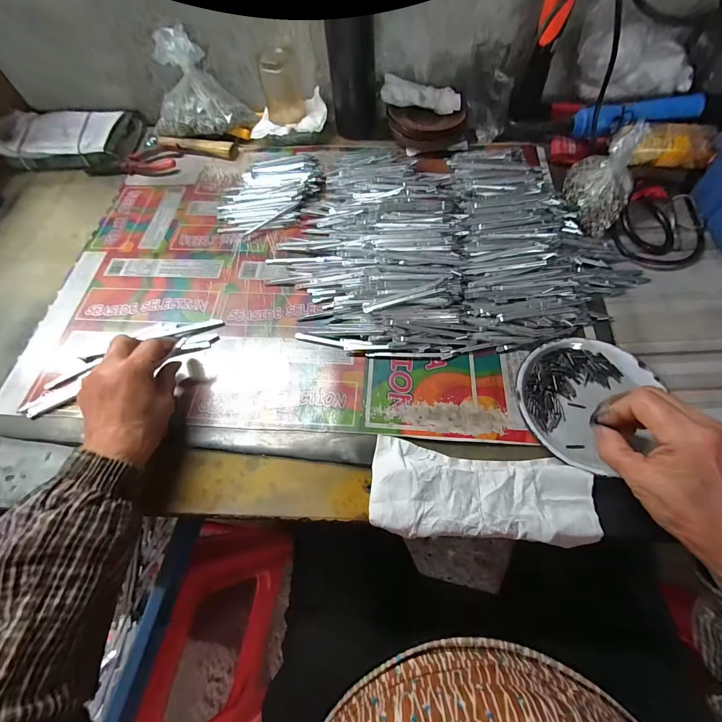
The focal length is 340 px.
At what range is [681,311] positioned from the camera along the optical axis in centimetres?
37.6

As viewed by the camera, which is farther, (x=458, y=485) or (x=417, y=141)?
(x=417, y=141)

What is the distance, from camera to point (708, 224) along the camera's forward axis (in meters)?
0.434

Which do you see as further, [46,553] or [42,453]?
[42,453]

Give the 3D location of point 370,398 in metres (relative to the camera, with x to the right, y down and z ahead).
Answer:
(0.010, 0.038, 0.342)

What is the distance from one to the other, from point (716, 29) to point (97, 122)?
0.902 metres

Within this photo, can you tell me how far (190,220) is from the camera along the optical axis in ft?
1.589

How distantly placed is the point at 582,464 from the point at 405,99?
0.546 metres

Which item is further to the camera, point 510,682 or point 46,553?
point 510,682

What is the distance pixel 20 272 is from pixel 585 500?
0.706 meters

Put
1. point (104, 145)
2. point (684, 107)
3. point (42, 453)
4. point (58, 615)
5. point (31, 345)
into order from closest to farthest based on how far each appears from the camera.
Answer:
point (58, 615) < point (42, 453) < point (31, 345) < point (684, 107) < point (104, 145)

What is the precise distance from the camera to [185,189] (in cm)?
52.1

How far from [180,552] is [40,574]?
17.8cm

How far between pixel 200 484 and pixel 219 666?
2.410 feet

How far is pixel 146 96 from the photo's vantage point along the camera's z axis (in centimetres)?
56.6

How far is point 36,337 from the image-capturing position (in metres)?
0.406

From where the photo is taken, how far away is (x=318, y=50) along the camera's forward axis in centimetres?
50.9

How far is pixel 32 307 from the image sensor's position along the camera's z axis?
43.4 cm

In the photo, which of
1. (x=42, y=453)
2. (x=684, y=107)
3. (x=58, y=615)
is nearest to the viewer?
(x=58, y=615)

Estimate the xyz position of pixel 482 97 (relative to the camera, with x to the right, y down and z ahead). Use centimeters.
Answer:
(18.4, -39.8, 51.8)

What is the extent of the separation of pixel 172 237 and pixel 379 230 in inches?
11.49

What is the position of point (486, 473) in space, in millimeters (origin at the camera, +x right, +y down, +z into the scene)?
(108, 97, 293)

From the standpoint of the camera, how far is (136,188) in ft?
1.725
